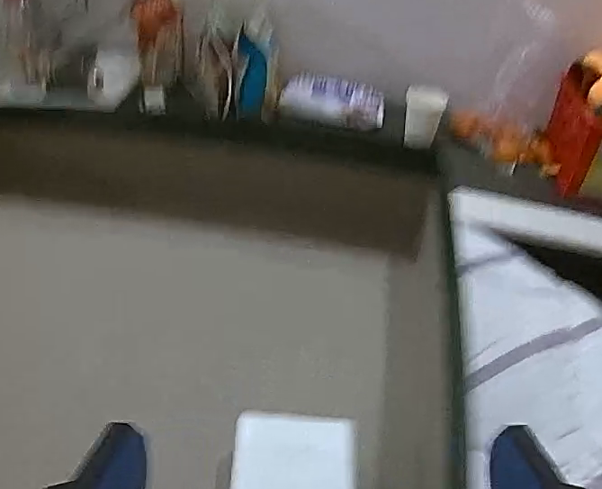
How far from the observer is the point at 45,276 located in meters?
0.25

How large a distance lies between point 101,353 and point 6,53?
106.2 centimetres

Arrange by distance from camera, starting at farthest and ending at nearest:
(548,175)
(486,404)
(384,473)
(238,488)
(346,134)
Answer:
1. (548,175)
2. (346,134)
3. (486,404)
4. (384,473)
5. (238,488)

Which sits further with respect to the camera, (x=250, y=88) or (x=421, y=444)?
(x=250, y=88)

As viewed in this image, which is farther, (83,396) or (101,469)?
(83,396)

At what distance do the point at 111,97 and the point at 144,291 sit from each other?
0.84 metres

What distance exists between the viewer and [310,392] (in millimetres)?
214

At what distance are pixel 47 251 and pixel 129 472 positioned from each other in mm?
194

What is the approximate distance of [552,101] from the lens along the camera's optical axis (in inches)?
40.12

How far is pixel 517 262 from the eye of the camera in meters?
0.29

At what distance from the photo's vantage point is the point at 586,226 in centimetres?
85.9

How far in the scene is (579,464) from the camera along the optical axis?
19.2cm

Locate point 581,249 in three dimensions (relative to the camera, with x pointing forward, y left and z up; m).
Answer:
(0.830, -0.459, -0.001)

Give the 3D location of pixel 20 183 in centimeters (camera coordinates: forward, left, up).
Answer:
(29.0, 16.2, 3.8)

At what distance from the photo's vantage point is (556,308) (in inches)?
10.22

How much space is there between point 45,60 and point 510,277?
1.02m

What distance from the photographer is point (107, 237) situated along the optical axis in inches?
10.79

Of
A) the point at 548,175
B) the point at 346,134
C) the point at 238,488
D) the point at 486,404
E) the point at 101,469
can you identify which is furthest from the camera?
the point at 548,175

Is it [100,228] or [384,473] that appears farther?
[100,228]

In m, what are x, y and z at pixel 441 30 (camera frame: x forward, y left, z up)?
(0.987, -0.265, 0.414)

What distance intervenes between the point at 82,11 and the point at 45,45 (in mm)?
127

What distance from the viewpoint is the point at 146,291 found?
0.25 m

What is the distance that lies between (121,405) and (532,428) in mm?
166
